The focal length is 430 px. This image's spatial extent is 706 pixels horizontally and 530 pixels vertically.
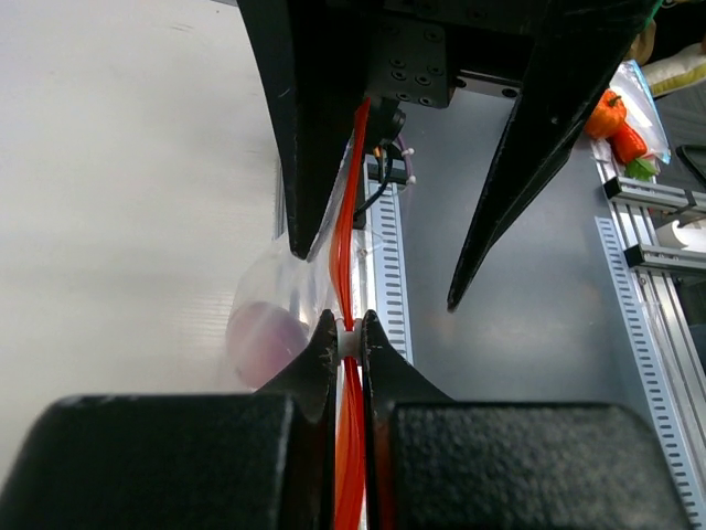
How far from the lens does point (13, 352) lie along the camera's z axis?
0.367 m

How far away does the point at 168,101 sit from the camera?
511mm

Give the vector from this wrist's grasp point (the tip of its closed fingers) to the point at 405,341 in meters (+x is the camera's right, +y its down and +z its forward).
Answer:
(0.056, 0.064, 0.334)

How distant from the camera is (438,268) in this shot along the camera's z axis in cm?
53.5

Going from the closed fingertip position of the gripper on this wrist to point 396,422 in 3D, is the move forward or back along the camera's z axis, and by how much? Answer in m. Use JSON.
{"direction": "back", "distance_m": 0.115}

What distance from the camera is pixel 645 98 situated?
1021mm

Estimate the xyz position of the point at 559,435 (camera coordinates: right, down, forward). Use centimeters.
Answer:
(1.5, 1.3, 3.2)

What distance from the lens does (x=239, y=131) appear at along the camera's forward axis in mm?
526

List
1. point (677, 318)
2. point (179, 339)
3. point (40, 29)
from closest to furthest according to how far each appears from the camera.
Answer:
point (179, 339), point (40, 29), point (677, 318)

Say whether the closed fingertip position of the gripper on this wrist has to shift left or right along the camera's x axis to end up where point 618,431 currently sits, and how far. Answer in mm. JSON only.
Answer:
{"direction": "right", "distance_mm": 22}

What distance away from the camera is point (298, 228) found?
0.182 metres

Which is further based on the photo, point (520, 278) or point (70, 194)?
point (520, 278)

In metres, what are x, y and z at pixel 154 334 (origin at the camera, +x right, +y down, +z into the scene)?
(-0.192, 0.062, 0.408)

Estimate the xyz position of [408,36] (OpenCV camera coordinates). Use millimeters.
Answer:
(18, -81, 151)

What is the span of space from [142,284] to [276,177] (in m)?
0.195

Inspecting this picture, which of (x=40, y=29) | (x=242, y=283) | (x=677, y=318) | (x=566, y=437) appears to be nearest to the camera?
(x=566, y=437)

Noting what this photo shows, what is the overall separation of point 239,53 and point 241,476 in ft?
2.100

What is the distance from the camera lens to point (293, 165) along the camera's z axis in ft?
0.539

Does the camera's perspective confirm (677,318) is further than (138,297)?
Yes

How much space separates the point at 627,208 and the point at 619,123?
0.467ft

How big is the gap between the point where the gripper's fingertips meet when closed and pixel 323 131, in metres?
0.077

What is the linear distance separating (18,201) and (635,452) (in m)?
0.524

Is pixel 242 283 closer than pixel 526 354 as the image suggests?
Yes

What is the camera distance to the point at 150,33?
54.0 centimetres

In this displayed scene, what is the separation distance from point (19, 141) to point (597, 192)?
779mm

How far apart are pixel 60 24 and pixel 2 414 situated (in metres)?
0.439

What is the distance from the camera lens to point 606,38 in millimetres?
99
